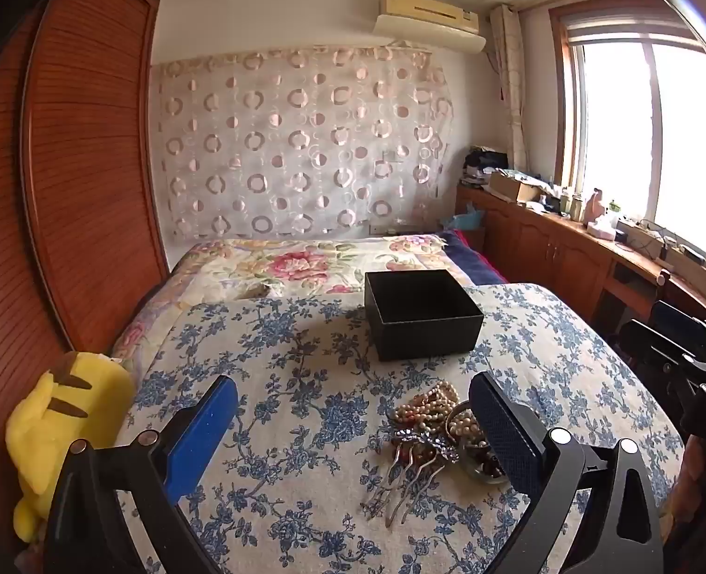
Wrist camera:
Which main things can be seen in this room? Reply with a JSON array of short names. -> ["open box", "beaded jewelry", "hair comb", "patterned cloth", "bed", "plush toy", "wardrobe", "curtains", "air conditioner", "window", "wooden cabinets", "gripper arms"]
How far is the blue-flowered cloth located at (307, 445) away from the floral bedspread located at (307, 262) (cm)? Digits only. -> 109.1
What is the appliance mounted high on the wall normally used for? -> Cooling or heating the room
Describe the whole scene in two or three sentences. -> This is a bedroom with a flowered bed, a reddish-brown wooden wardrobe on the left and a bright window above wooden cabinets on the right. In the foreground, an open black box and a small pile of jewelry and hair accessories rest on a white cloth with blue flowers. Black gripper arms with blue pads reach in from the bottom, and a yellow plush toy sits at the left.
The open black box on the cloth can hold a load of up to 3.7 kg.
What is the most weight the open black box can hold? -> 3.7 kg
